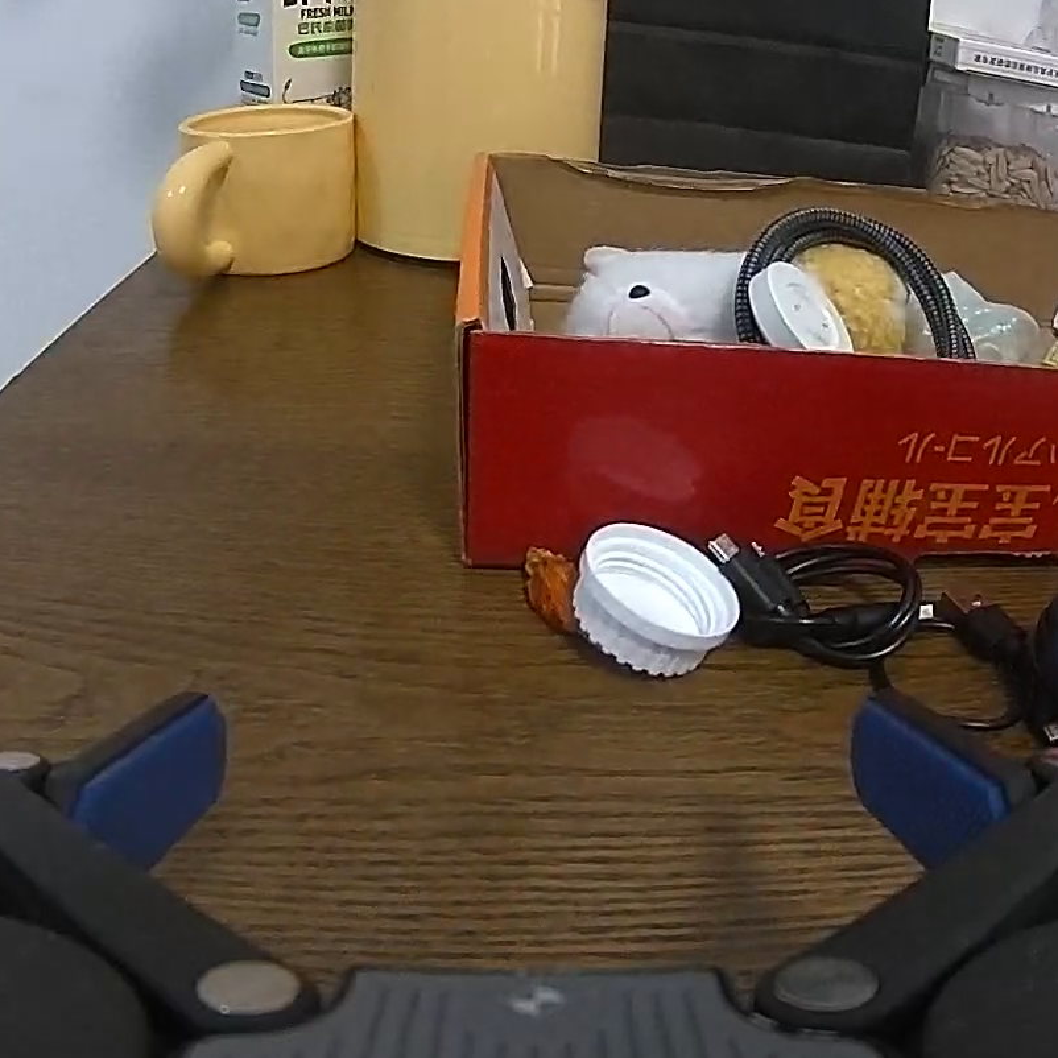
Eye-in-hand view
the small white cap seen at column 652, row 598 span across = 3.9 cm
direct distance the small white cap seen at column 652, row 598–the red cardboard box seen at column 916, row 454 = 8.8 cm
